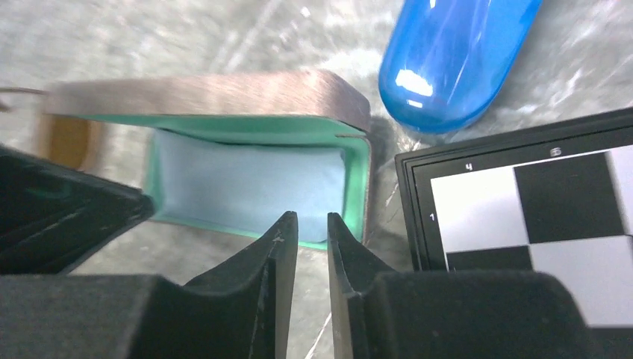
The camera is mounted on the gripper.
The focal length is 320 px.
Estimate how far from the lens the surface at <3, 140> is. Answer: Roughly 0.318 m.
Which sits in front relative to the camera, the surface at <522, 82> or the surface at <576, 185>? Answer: The surface at <576, 185>.
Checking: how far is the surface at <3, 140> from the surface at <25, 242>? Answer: Roughly 0.264 m.
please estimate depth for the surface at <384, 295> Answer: Roughly 0.032 m.
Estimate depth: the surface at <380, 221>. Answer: Roughly 0.187 m.
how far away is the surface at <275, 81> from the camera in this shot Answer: Roughly 0.119 m.
